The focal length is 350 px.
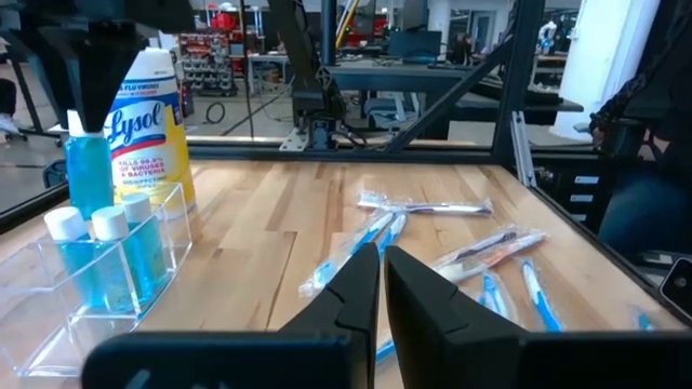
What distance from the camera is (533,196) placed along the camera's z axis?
1.842 ft

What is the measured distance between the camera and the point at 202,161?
0.683 metres

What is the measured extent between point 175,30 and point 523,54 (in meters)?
0.554

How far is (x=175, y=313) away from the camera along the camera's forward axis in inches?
12.81

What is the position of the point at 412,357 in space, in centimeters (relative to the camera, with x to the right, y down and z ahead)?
(1.4, 3.5, 7.6)

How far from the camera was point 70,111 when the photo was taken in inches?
10.90

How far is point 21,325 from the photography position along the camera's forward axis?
312mm

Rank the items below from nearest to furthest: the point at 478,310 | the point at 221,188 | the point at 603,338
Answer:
the point at 603,338, the point at 478,310, the point at 221,188

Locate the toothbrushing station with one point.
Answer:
(165, 231)

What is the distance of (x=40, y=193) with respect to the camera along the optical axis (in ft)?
1.633

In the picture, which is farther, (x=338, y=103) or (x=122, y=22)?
(x=338, y=103)

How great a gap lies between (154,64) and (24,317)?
0.909ft

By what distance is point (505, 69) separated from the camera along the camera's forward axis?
2.017ft

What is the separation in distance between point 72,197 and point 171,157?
139mm

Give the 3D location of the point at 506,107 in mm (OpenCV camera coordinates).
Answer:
(287, -165, 635)

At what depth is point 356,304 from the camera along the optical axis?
68 mm

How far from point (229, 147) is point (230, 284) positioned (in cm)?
38.4
